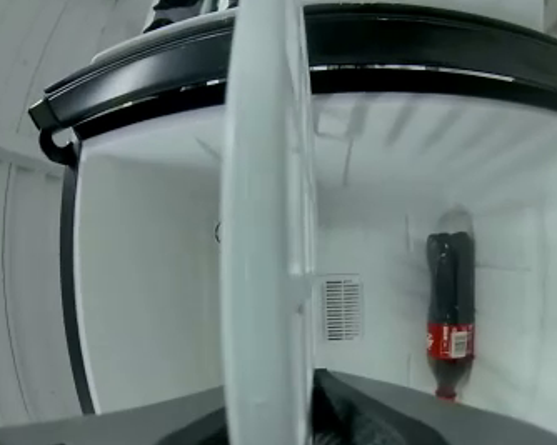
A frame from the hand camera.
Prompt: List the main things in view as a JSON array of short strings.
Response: ["bottle with red label", "white box-like compartment", "white vertical divider", "black rim", "printed sticker"]

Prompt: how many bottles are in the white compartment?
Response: just one

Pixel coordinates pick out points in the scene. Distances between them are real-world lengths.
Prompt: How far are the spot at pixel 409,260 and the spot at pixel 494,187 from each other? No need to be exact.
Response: approx 147 mm

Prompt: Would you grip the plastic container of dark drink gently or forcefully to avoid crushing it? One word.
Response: Gently

